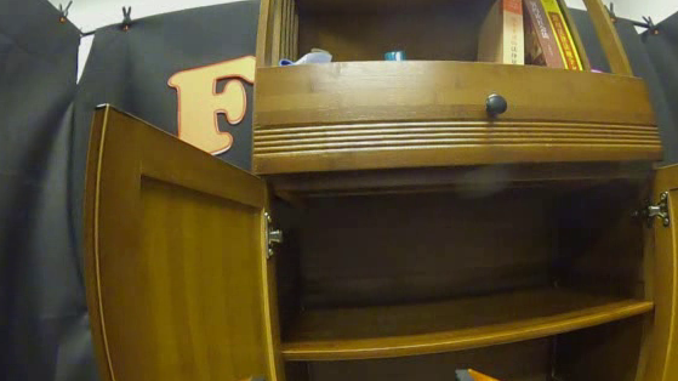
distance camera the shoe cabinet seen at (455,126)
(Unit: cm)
44

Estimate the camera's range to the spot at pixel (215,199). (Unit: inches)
13

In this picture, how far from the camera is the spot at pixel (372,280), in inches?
29

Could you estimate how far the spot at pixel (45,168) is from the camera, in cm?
79

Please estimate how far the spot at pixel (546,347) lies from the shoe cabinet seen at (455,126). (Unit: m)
0.69

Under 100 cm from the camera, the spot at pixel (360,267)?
yes

